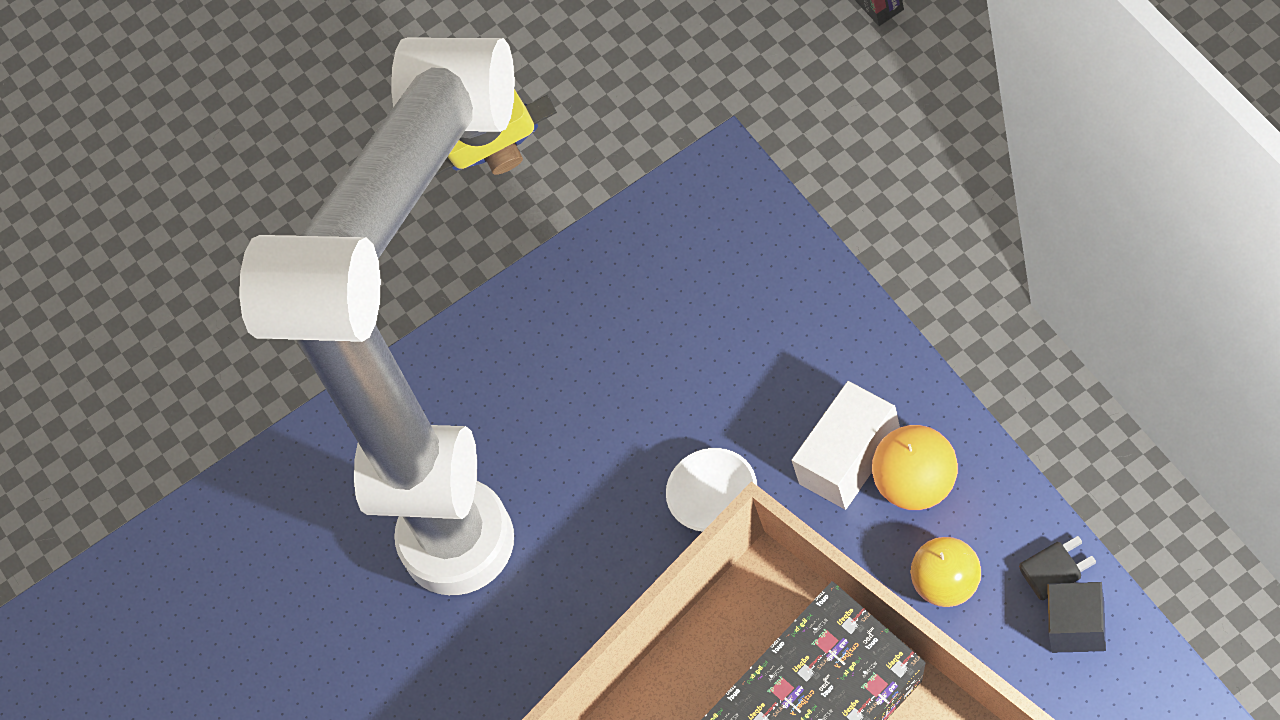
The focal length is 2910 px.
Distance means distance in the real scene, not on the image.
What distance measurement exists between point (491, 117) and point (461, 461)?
0.293 m

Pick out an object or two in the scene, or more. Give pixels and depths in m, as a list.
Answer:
- cube [1076,617]: 2.435 m
- bowl [706,485]: 2.604 m

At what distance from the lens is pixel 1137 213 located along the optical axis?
2903 mm

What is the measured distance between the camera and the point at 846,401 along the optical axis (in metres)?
2.563

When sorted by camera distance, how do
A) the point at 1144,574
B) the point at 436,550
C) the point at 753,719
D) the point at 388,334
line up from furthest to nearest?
the point at 388,334
the point at 1144,574
the point at 436,550
the point at 753,719

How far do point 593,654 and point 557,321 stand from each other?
14.97 inches

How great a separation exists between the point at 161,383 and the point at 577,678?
132.6 centimetres

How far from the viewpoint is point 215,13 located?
12.812 feet

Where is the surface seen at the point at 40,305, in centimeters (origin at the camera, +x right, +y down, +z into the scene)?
(-76.8, -7.0, 373.6)

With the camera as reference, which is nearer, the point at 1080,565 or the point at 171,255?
the point at 1080,565

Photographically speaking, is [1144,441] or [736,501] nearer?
[736,501]

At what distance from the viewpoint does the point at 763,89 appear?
3683mm

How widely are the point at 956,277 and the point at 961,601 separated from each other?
107.1 centimetres

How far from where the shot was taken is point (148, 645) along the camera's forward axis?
2638 mm

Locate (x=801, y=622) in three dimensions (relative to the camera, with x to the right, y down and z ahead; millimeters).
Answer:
(135, 219, 2436)

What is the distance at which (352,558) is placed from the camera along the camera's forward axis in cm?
264.1

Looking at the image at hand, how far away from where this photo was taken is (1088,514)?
332.7 centimetres

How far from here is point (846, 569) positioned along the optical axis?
2.462 m
